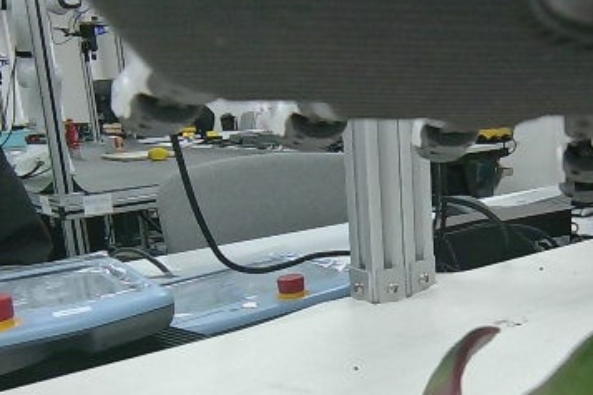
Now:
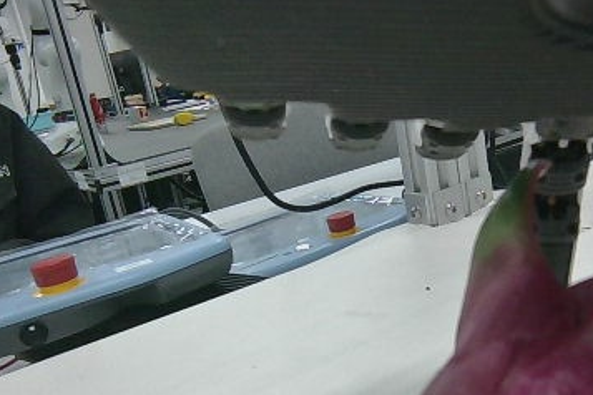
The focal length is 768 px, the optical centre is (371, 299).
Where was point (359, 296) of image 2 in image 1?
[289, 368]
